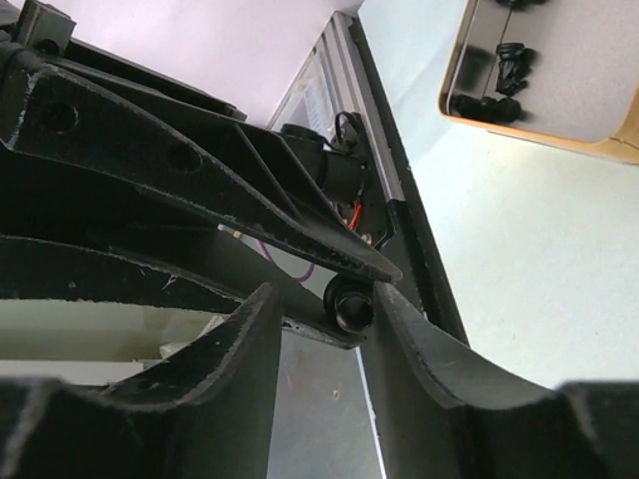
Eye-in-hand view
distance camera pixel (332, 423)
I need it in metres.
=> 0.620 m
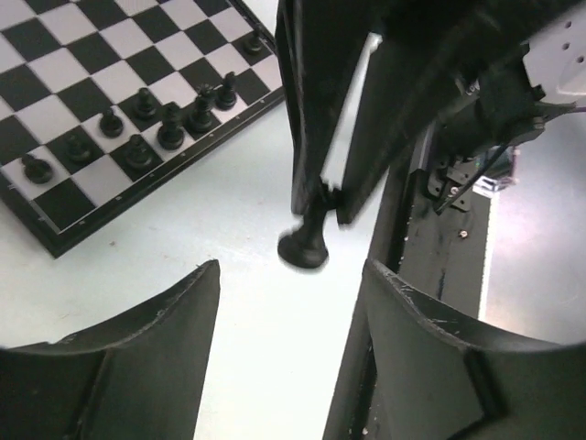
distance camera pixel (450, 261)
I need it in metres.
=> 0.435 m
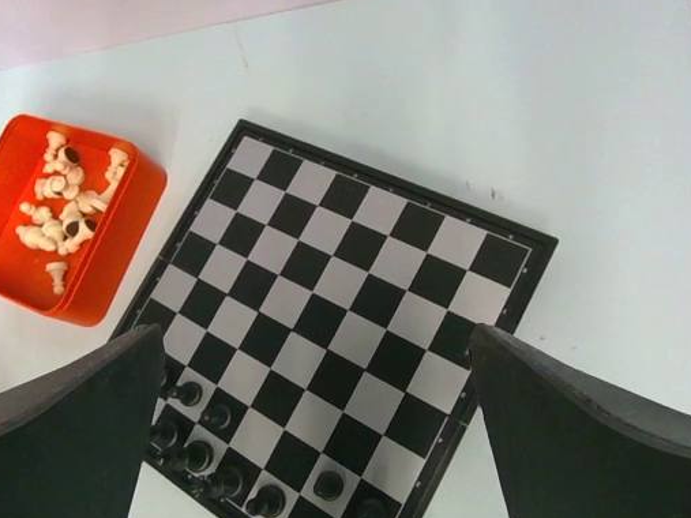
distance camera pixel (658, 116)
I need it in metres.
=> 0.445 m
